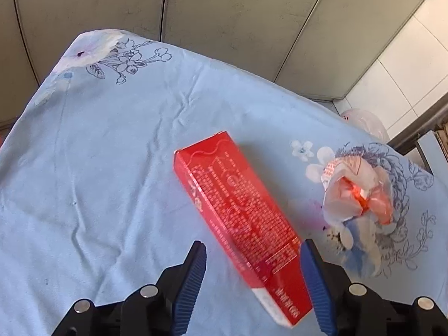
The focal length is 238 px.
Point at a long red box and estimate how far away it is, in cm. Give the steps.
Position in the image: (241, 210)
Edges: (221, 247), (279, 208)
Apparent size = √((279 − 221)² + (247 − 208)²) = 70 px
Physical size ≈ 4.5 cm
Depth = focal length × physical size / apparent size = 238 × 4.5 / 70 = 15.3 cm
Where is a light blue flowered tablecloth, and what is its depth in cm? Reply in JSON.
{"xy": [102, 175], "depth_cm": 14.8}
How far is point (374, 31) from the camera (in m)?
0.607
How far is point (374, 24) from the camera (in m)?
0.577
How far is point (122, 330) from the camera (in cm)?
5.3
